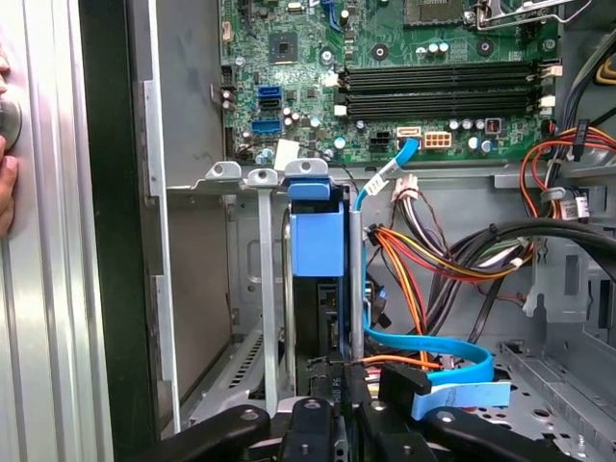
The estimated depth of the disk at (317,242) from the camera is 0.158 metres.
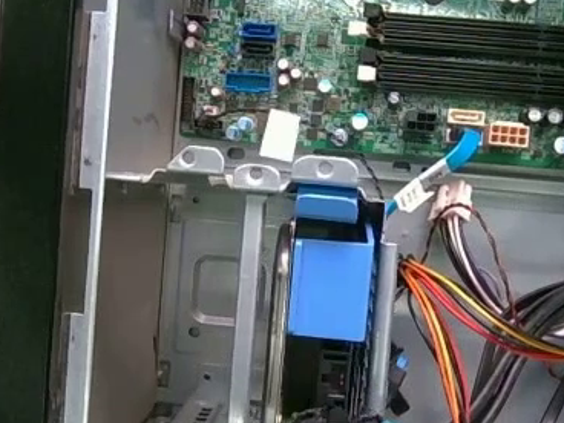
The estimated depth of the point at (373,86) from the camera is 0.296 metres.
